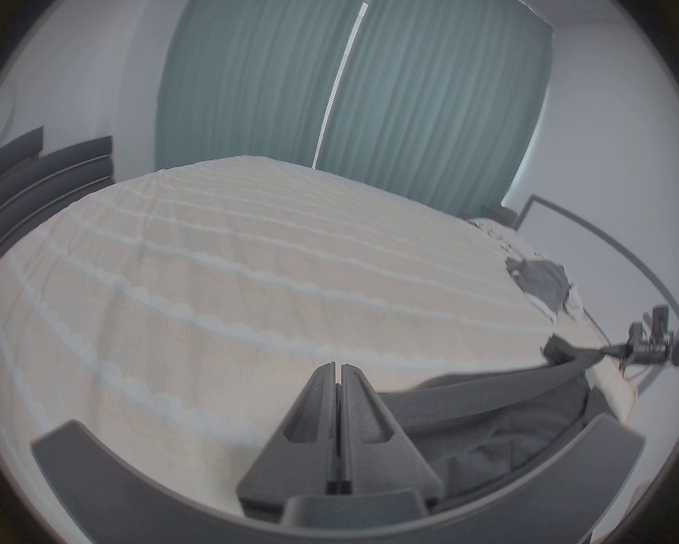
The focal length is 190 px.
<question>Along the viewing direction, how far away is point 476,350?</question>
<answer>roughly 20.7 cm</answer>
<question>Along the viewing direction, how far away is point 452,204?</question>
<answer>roughly 151.2 cm</answer>
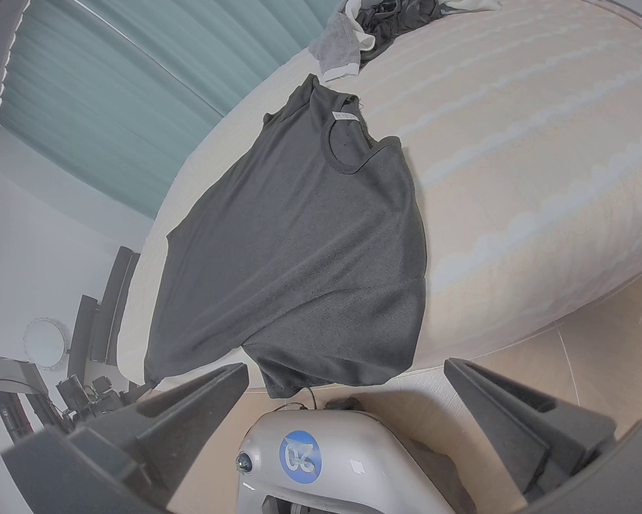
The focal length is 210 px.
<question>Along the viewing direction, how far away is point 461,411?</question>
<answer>roughly 35.6 cm</answer>
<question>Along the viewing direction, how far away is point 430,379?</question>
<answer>roughly 42.4 cm</answer>
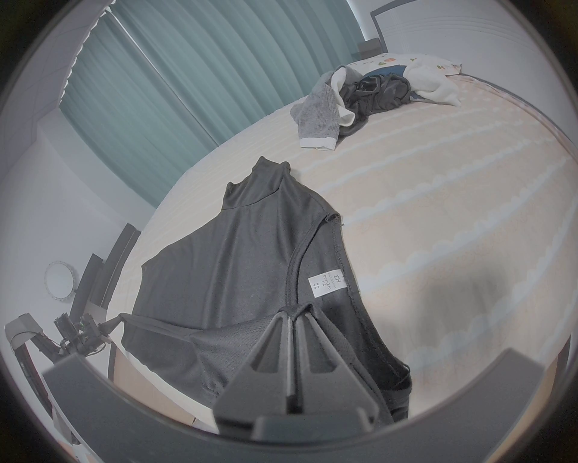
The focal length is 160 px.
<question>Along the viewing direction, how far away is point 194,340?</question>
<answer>roughly 15.6 cm</answer>
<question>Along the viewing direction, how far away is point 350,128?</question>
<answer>roughly 28.4 cm</answer>
